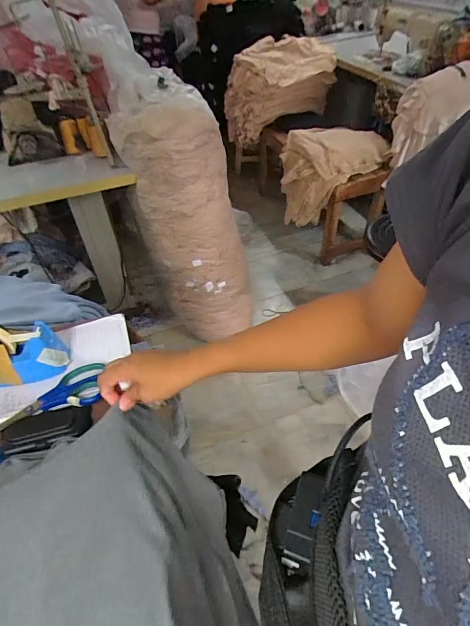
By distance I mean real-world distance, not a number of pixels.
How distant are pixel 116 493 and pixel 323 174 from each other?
1.595 m

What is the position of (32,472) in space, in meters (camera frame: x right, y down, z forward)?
(-0.230, 0.181, 0.430)

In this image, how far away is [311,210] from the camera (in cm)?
175.0

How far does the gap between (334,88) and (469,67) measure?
82.8 centimetres

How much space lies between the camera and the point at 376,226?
1362 mm

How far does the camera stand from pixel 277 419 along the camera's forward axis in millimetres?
1436

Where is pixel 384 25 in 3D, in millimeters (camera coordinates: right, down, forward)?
(737, -1419, 1873)

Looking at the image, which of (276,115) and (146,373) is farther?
(276,115)

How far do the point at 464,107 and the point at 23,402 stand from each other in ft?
5.962

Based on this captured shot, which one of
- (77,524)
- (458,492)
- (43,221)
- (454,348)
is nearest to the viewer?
(458,492)

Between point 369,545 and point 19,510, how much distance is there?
0.357 meters

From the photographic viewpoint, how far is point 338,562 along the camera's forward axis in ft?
0.878

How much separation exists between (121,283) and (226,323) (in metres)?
0.537

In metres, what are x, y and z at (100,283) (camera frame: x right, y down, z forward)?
(-0.617, -0.136, 1.746)

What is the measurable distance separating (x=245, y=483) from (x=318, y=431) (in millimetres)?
314

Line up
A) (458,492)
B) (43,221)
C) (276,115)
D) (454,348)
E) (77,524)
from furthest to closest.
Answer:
(276,115) → (43,221) → (77,524) → (454,348) → (458,492)

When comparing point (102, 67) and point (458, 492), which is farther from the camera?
point (102, 67)

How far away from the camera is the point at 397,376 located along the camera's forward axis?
211mm

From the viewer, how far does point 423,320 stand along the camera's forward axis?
0.712 ft

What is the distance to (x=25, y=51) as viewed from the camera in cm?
138.0

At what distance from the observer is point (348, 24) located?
2.309m

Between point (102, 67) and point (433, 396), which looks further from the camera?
point (102, 67)

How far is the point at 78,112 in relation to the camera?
132.1cm
